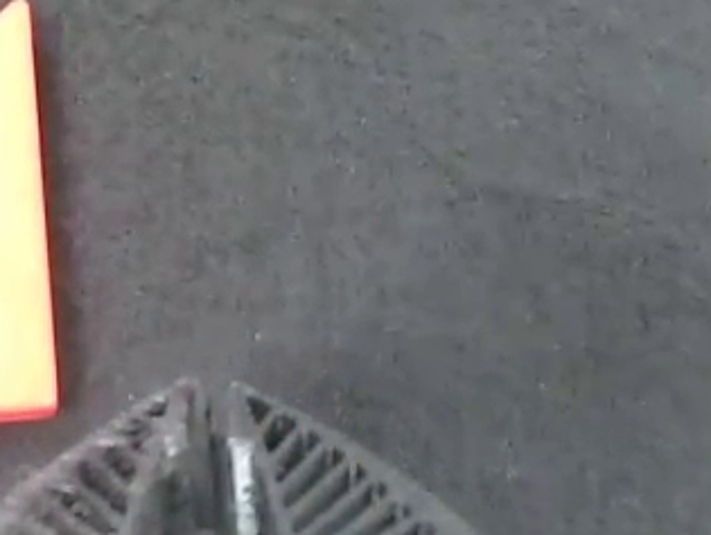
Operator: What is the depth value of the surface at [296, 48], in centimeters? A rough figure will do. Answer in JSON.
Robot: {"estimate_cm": 18}
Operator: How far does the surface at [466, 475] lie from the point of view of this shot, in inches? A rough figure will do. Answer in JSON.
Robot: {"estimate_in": 7}
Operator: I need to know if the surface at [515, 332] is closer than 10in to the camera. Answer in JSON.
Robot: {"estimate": true}
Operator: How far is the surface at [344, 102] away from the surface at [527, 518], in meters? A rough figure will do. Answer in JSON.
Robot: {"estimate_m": 0.08}
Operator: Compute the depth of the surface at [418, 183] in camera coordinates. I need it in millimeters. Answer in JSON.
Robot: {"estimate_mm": 185}
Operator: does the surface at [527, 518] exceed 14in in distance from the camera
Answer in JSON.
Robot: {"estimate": false}
